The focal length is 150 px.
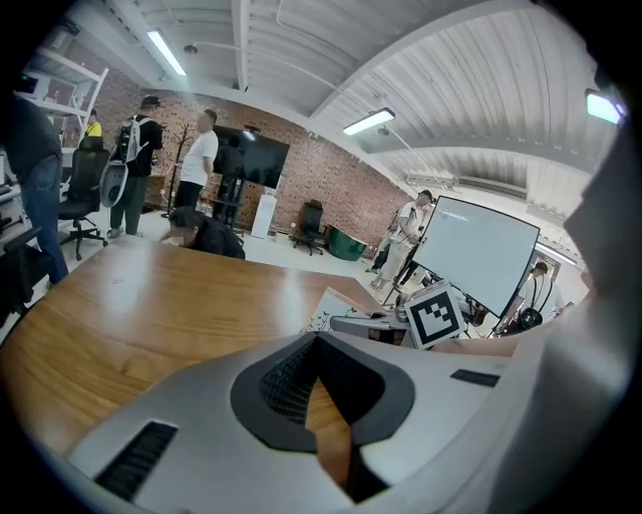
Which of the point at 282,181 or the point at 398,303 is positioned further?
the point at 282,181

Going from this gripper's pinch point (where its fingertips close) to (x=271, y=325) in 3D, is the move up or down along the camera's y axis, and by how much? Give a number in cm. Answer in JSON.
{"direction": "down", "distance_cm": 11.0}

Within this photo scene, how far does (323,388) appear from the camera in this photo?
22.0 cm

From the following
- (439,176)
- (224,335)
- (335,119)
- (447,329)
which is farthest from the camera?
(439,176)

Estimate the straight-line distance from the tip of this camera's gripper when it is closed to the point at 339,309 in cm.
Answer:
15.7

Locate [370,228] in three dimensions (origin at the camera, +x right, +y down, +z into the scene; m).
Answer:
(1.536, -0.767, 4.363)

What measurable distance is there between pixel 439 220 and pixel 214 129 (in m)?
3.23

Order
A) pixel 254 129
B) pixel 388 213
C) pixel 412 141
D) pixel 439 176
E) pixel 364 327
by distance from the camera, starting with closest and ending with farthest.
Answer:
pixel 364 327
pixel 254 129
pixel 412 141
pixel 439 176
pixel 388 213

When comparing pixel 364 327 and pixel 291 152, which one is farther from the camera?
pixel 291 152

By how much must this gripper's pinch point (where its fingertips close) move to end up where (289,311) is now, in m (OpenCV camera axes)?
(-0.087, 0.100, 0.273)

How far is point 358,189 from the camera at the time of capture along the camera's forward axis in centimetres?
368.9

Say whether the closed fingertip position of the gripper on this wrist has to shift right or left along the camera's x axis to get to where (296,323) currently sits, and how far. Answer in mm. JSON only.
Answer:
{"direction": "left", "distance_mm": 65}

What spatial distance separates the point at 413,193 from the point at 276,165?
4640 millimetres

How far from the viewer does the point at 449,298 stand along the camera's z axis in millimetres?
147

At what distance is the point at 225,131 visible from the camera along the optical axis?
1.59 metres

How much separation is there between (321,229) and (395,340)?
11.875 ft

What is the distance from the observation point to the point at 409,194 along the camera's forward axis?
14.517ft

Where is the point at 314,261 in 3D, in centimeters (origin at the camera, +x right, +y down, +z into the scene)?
(-9.2, 14.4, 286.4)

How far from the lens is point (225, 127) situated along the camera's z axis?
61.76 inches

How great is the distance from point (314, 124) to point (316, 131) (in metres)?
0.14

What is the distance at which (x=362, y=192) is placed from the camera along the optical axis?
3.77 m

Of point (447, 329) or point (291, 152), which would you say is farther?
point (291, 152)

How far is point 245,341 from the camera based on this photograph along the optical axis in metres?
0.25

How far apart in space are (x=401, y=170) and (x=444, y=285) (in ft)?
16.26

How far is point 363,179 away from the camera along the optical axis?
362.9 cm

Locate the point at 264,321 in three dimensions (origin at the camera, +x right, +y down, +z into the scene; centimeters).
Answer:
(-12.7, 15.6, 32.0)

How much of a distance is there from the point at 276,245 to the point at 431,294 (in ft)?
9.41
